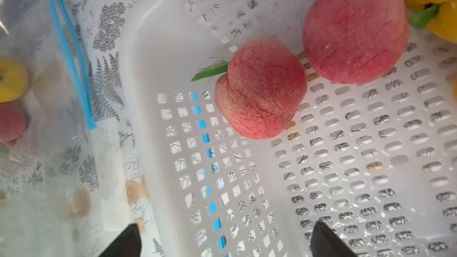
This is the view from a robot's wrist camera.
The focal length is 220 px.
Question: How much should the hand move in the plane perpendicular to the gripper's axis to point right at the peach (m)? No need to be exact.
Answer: 0.02 right and 0.03 up

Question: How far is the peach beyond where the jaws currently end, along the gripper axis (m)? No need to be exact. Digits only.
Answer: 0.07

